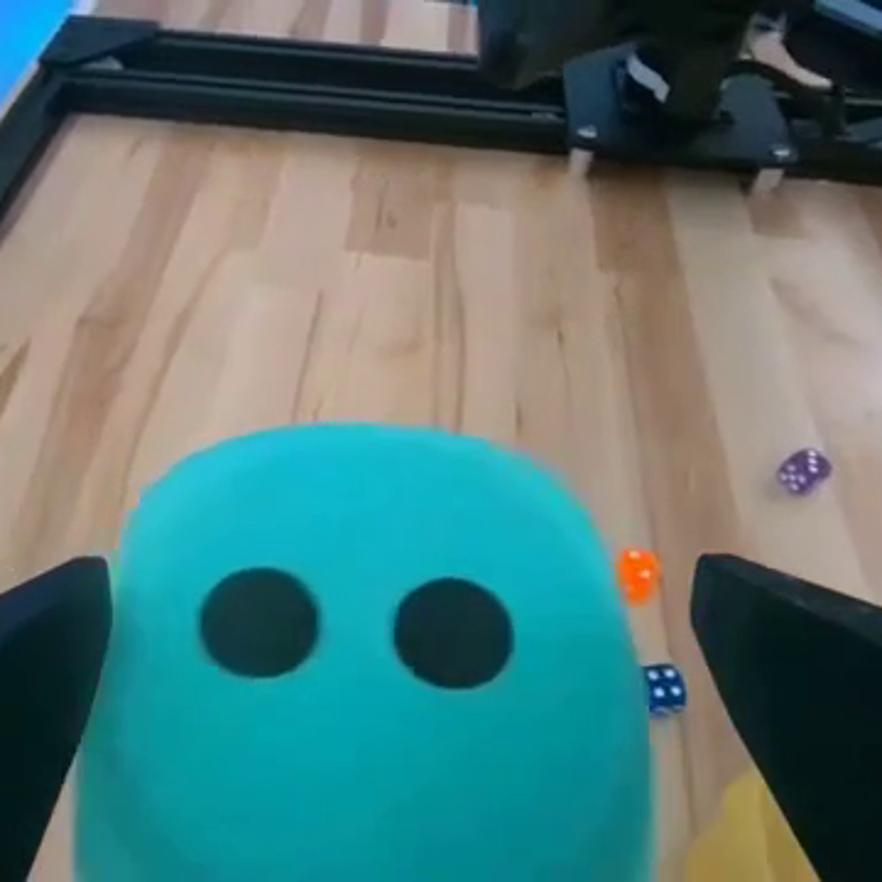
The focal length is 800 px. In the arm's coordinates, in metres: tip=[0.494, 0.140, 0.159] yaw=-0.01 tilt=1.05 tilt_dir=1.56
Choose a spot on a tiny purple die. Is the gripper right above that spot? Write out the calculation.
Tiny purple die: at (807, 466)
Spot straight below the gripper: (411, 608)
Offset right in the image ≈ 0.178 m
Offset up in the image ≈ 0.145 m
Image right, in the arm's axes = (cos(yaw), sin(yaw)) = (cos(-0.01), sin(-0.01)) = (1.000, -0.010)
Image up, in the arm's axes = (-sin(yaw), cos(yaw)) = (0.010, 1.000)
Move = offset right × image right + offset up × image up = 0.178 × (1.000, -0.010) + 0.145 × (0.010, 1.000) = (0.179, 0.143) m
Target = tip + move = (0.494, 0.140) + (0.179, 0.143) = (0.673, 0.283) m
Distance to move = √(0.179² + 0.143²) = 0.229 m
Lined up (within 0.02 m)? 0.229 ≥ 0.02, so no
